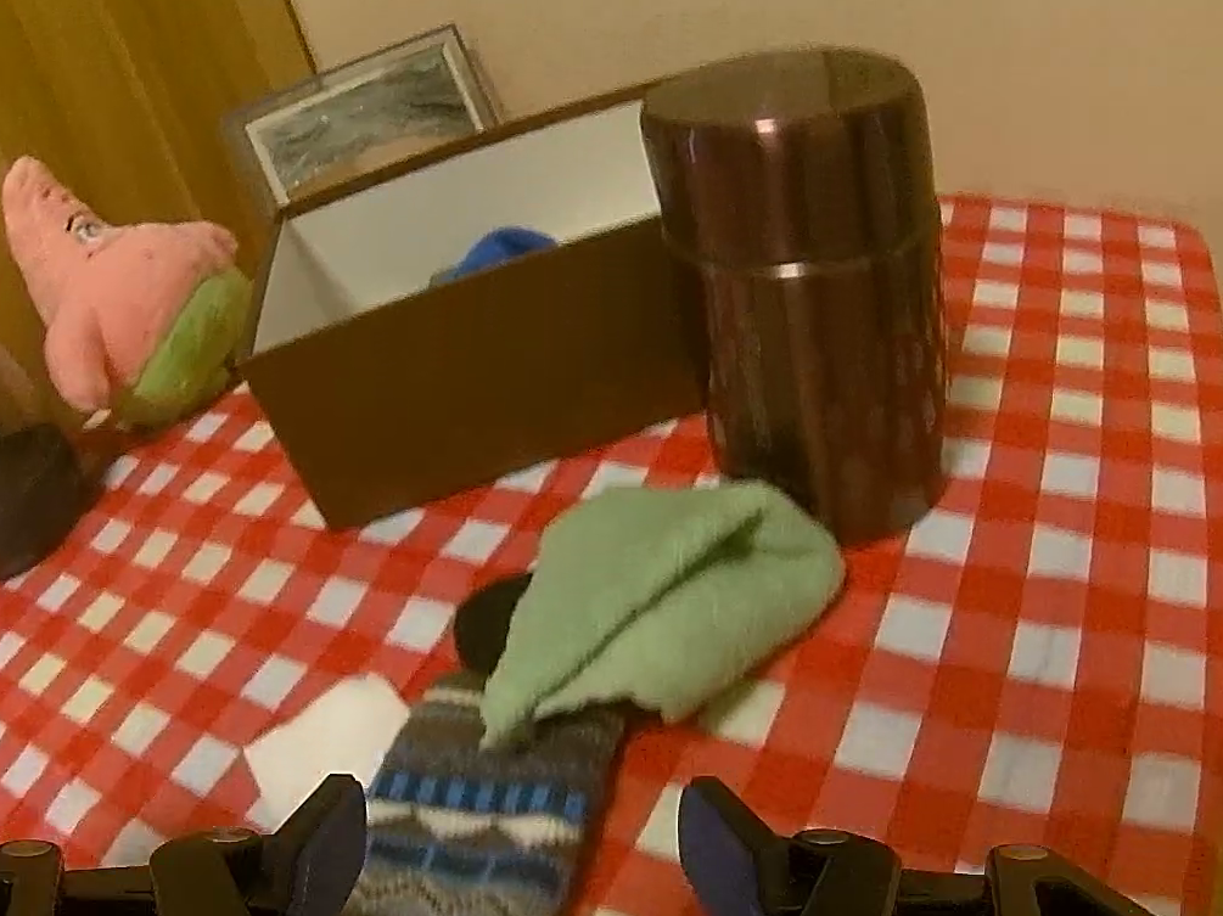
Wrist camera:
Is the green cloth at (656, 595)'s width under 8 cm?
no

Now find how far the green cloth at (656, 595) is from the dark brown canister at (791, 167). [cm]
16.1

What depth does the camera see the brown box at (399, 392) at in cm?
44.2

